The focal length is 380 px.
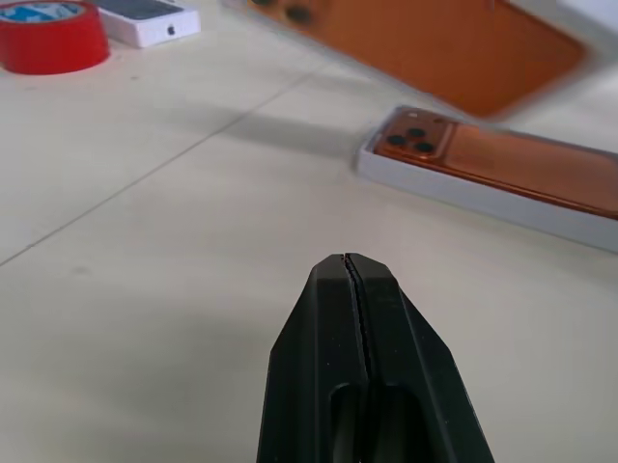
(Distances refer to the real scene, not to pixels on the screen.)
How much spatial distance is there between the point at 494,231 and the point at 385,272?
194 mm

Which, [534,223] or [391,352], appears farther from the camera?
[534,223]

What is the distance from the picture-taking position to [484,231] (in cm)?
24.3

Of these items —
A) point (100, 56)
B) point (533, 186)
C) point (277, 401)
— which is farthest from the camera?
point (100, 56)

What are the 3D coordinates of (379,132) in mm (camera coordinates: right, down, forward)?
(51, -73, 275)

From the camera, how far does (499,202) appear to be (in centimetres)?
24.0

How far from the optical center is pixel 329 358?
0.196ft

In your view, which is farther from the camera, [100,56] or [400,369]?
[100,56]

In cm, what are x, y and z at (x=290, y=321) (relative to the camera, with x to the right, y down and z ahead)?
(-0.4, 1.7, 7.1)

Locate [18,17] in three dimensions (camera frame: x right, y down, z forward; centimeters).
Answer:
(-28.6, -21.3, 37.1)

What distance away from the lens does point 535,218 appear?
23.8 cm

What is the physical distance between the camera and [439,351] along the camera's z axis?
65mm

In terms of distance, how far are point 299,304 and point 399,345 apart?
0.069 feet

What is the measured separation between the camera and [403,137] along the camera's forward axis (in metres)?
0.270

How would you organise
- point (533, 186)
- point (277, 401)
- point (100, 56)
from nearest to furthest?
point (277, 401), point (533, 186), point (100, 56)

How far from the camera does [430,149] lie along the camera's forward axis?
0.261 metres

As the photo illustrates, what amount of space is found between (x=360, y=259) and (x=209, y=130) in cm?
25.9

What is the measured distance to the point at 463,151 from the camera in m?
0.260

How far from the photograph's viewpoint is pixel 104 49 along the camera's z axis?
1.357ft

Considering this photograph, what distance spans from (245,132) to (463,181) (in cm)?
17.4

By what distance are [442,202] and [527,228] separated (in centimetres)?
5.6

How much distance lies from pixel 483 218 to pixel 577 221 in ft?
0.174

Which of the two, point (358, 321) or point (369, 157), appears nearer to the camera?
point (358, 321)
